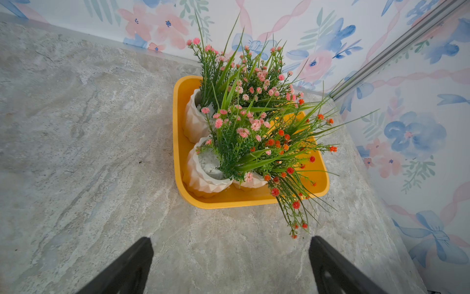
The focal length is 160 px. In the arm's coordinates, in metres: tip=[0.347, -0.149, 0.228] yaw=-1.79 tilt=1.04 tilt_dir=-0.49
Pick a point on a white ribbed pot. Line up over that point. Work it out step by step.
White ribbed pot: pixel (203, 185)
Going straight down, the gripper lands at: (176, 246)
Error right in the picture ~ 0.019 m
Error up in the picture ~ 0.078 m
Picture right, in the arm's axes = (cos(yaw), sin(yaw)) = (cos(-1.79), sin(-1.79)) = (-0.217, -0.976)
Picture up, in the arm's axes = (-sin(yaw), cos(yaw)) = (0.976, -0.217)
Move = error right * picture right + error up * picture up = 0.019 * (-0.217, -0.976) + 0.078 * (0.976, -0.217) = (0.072, -0.035) m
New position = tip + move = (0.347, -0.149) + (0.072, -0.035) = (0.419, -0.184) m
Distance to move = sqrt(0.072**2 + (-0.035)**2) = 0.080 m
Lined up before the move (within 0.02 m)? 0.080 >= 0.02, so no
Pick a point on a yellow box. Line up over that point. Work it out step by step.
Yellow box: pixel (183, 91)
Going straight down, the gripper lands at: (176, 246)
Error right in the picture ~ -0.035 m (measured in the arm's xy plane; from this camera angle, the point appears right of the landing spot)
Error up in the picture ~ 0.247 m
Picture right, in the arm's axes = (cos(yaw), sin(yaw)) = (cos(-1.79), sin(-1.79)) = (-0.217, -0.976)
Picture up, in the arm's axes = (-sin(yaw), cos(yaw)) = (0.976, -0.217)
Move = error right * picture right + error up * picture up = -0.035 * (-0.217, -0.976) + 0.247 * (0.976, -0.217) = (0.249, -0.019) m
New position = tip + move = (0.347, -0.149) + (0.249, -0.019) = (0.596, -0.168) m
Distance to move = sqrt(0.249**2 + (-0.019)**2) = 0.250 m
Lined up before the move (within 0.02 m)? 0.250 >= 0.02, so no
